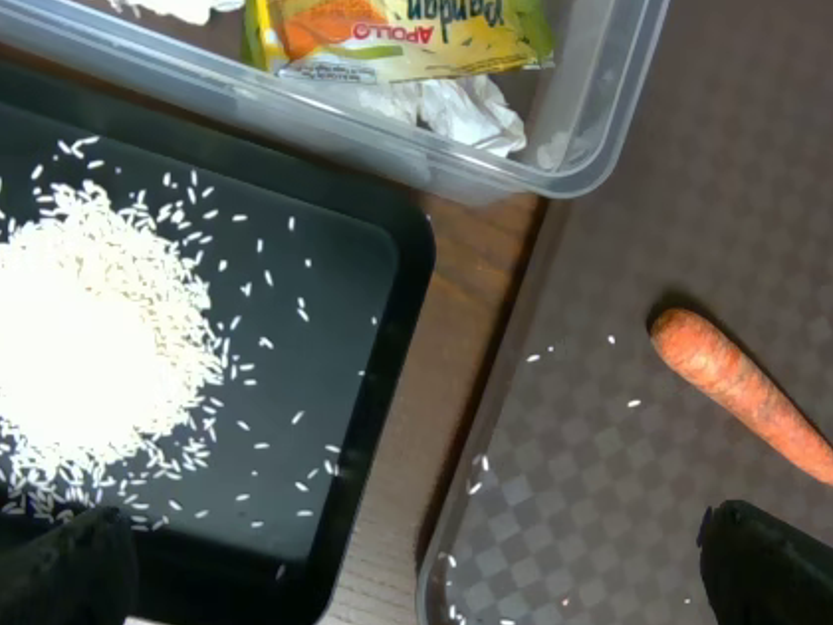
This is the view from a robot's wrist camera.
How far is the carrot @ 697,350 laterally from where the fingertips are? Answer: 13 cm to the right
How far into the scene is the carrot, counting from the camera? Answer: 30 cm
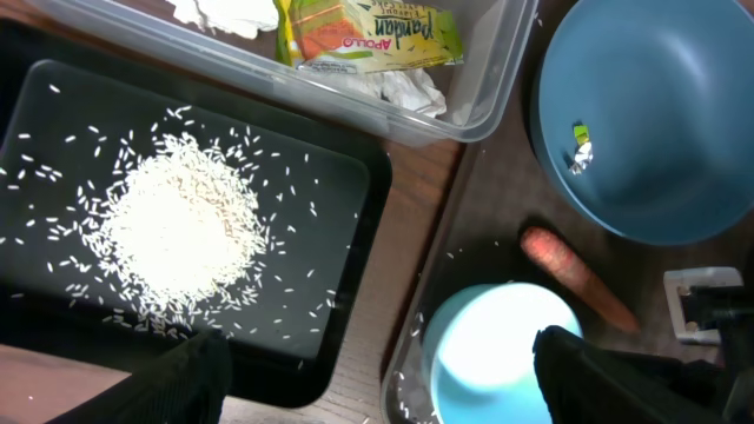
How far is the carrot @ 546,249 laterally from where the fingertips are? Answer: 13 cm to the right
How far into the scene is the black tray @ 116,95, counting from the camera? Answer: 27 cm
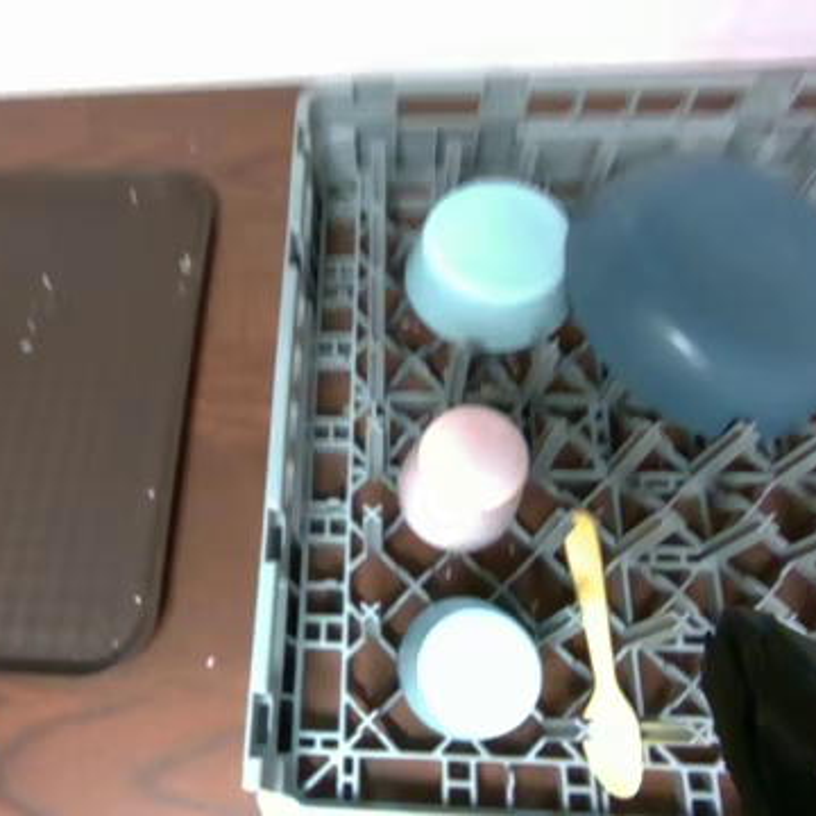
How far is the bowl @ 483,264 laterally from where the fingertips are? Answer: 10 cm to the right
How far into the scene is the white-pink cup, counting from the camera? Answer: 38 cm
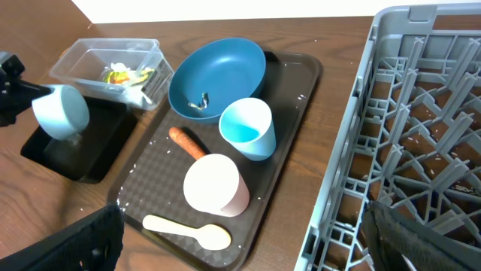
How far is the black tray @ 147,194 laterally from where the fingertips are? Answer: 17 cm to the left
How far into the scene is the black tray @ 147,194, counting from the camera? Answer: 44 cm
